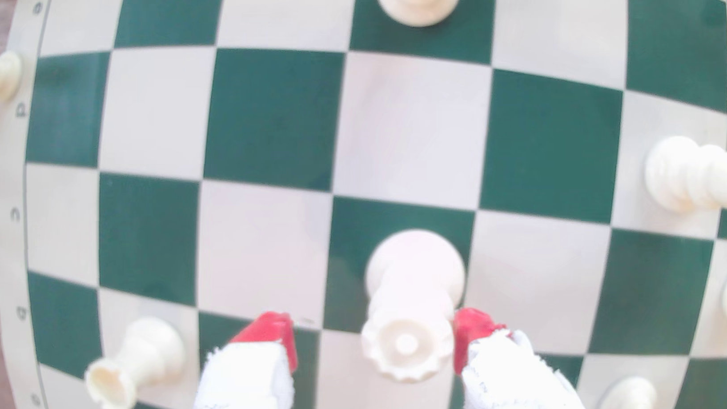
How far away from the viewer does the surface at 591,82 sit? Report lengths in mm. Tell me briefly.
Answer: Roughly 127 millimetres.
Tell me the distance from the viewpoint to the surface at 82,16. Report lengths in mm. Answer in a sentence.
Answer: It's about 140 millimetres away.
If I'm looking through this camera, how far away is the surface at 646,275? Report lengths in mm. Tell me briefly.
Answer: 131 millimetres from the camera.
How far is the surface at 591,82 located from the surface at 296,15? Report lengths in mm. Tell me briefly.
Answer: Around 78 millimetres, point to point.
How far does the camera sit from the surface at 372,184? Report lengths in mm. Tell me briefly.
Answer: Roughly 136 millimetres from the viewpoint.
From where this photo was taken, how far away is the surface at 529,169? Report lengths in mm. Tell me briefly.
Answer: Estimated at 132 millimetres.
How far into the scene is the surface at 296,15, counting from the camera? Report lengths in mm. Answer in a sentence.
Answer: The surface at 296,15 sits about 134 millimetres away.
